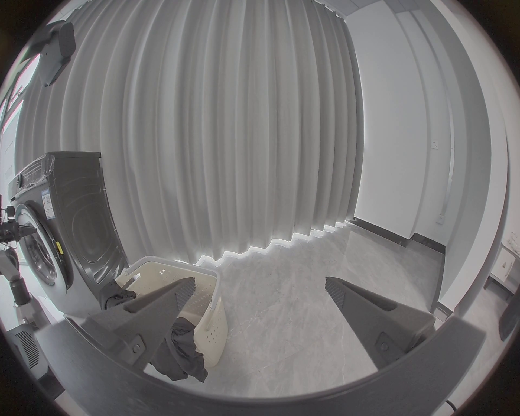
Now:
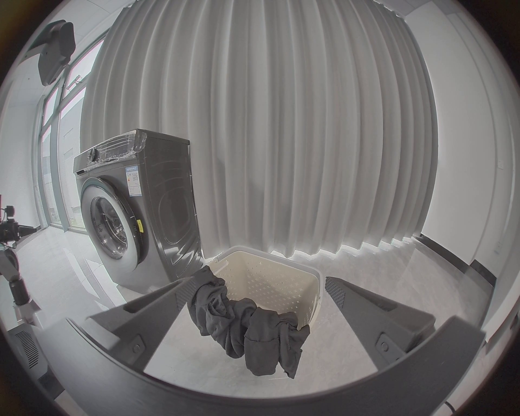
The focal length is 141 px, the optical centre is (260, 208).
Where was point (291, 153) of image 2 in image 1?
[201, 155]
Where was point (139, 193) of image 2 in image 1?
[53, 216]
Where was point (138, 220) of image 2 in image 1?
[57, 242]
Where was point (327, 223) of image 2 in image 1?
[251, 220]
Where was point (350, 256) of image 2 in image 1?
[282, 249]
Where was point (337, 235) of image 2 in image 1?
[263, 231]
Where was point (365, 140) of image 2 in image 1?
[281, 135]
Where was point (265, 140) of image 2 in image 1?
[172, 145]
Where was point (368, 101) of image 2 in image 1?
[284, 97]
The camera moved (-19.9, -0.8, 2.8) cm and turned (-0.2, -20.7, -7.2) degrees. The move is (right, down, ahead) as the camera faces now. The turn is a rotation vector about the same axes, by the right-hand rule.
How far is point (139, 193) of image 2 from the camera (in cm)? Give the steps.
Same point in image 1: (53, 216)
Lens distortion: too large to triangulate
Estimated depth ≈ 41.1 cm
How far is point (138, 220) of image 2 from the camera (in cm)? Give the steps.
Same point in image 1: (57, 242)
Lens distortion: too large to triangulate
Estimated depth ≈ 44.4 cm
